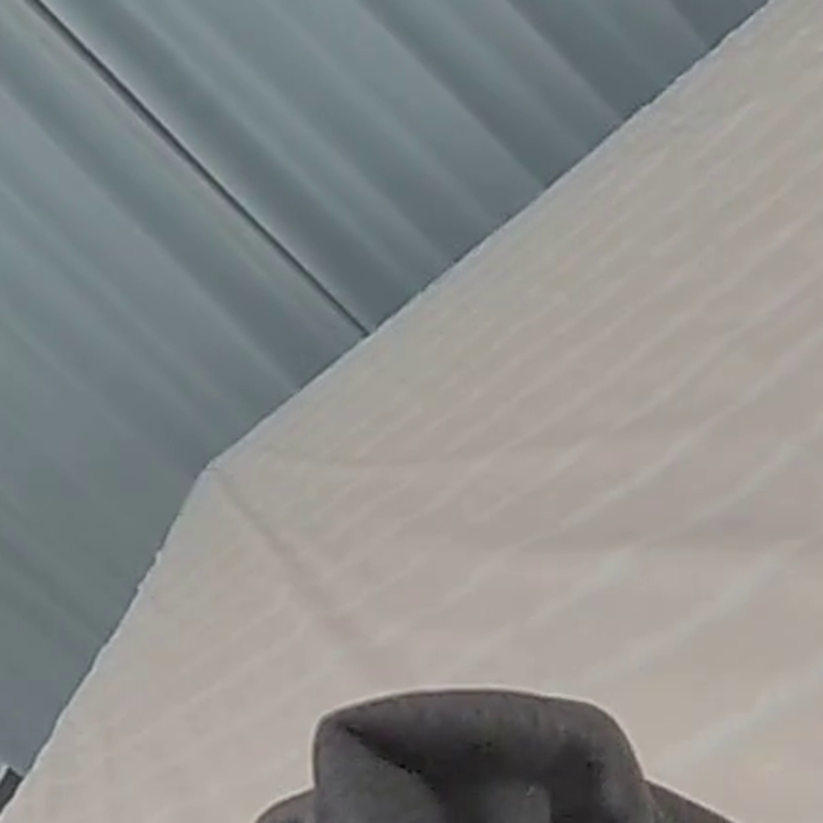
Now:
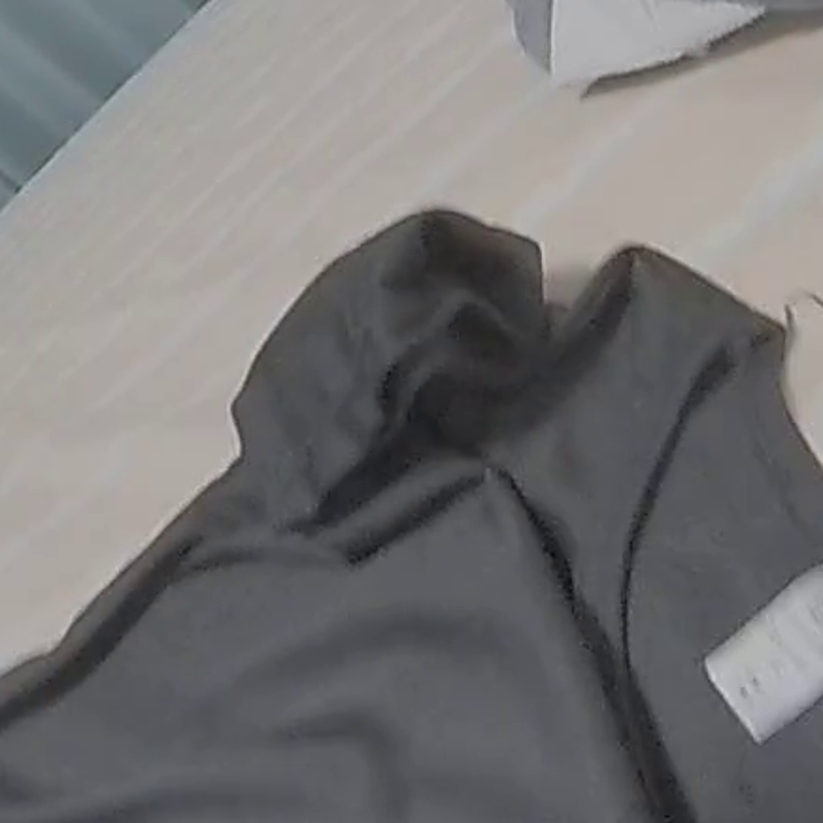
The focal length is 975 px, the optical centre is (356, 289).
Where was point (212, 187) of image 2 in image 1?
[650, 344]
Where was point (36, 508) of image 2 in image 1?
[516, 608]
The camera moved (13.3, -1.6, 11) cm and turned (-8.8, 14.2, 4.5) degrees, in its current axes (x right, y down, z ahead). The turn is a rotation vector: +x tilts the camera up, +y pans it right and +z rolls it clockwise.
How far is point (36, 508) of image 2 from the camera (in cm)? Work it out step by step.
Match in image 1: (516, 608)
Lens distortion: too large to triangulate
Depth by eye ≈ 50.1 cm
